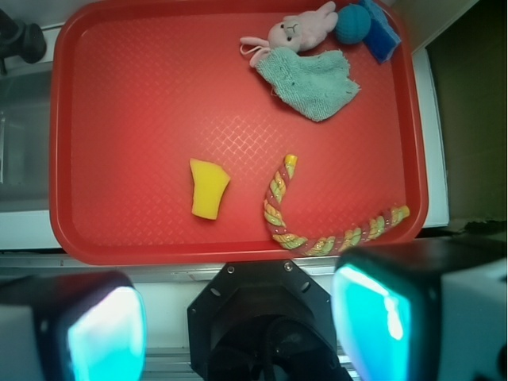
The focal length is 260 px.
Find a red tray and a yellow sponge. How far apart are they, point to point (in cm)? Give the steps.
Red tray: pixel (120, 120), depth ≈ 28.7 cm
Yellow sponge: pixel (209, 188), depth ≈ 27.6 cm
Gap across the image ≈ 12.7 cm
Depth gap = 28.7 - 27.6 = 1.1 cm
Total distance = √(gap across the image² + depth gap²) = √(12.7² + 1.1²) = 12.7 cm
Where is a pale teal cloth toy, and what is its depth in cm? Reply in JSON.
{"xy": [314, 84], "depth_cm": 26.7}
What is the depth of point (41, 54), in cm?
28.6
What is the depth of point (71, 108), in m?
0.285
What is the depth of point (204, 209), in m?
0.273
